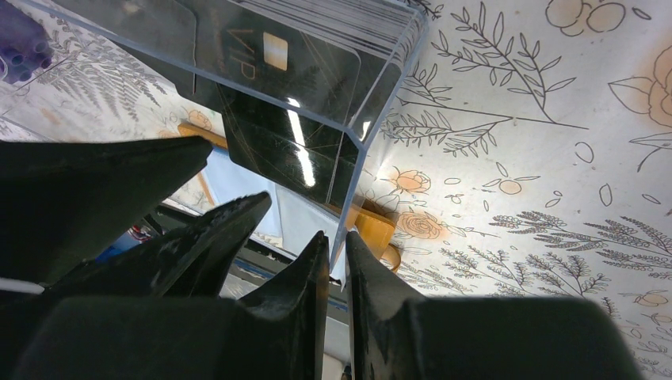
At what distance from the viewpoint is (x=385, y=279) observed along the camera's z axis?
0.297ft

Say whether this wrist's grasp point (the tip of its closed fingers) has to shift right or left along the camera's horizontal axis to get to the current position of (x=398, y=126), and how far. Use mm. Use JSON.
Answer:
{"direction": "right", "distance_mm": 27}

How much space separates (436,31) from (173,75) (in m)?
0.141

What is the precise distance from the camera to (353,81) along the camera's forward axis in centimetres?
8.8

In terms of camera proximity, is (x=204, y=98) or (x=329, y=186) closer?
(x=329, y=186)

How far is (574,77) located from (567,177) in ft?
0.151

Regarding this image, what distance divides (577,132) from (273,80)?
10.7cm

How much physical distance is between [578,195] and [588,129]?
3.5cm

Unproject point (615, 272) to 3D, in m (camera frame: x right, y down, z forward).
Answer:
(0.136, 0.039, 0.167)

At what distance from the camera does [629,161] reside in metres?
0.121

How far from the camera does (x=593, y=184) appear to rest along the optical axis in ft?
0.440

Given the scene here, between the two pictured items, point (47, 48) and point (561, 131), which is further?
point (47, 48)

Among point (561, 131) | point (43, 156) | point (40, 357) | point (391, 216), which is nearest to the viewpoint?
point (40, 357)

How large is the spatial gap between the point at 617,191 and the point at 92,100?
0.335 meters

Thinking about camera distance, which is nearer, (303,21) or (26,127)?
(303,21)

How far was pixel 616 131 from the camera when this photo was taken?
0.376 feet

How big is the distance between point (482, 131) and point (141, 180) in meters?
0.131

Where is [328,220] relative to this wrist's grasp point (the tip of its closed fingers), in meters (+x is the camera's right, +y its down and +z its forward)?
(-0.006, -0.001, 0.073)

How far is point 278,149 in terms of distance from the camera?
0.144 m

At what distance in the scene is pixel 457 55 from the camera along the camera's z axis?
118mm

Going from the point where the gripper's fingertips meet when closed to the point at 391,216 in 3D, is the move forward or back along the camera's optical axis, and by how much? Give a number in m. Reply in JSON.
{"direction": "forward", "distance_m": 0.063}

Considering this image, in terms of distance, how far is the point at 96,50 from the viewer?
0.206 metres

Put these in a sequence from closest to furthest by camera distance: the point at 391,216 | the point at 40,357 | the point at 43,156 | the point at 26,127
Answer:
1. the point at 40,357
2. the point at 43,156
3. the point at 391,216
4. the point at 26,127

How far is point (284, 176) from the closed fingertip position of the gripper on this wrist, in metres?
0.038

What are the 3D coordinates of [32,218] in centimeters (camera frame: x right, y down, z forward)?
(-8.6, 0.7, 9.5)

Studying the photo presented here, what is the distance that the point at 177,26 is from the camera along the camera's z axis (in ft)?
0.299

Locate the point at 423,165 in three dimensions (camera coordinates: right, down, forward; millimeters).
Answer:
(41, -14, 167)
